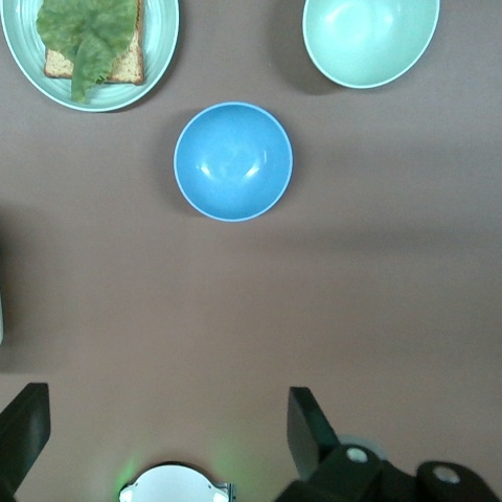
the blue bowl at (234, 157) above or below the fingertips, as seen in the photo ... above
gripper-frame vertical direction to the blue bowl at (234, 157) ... up
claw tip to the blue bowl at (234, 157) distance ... 389 mm
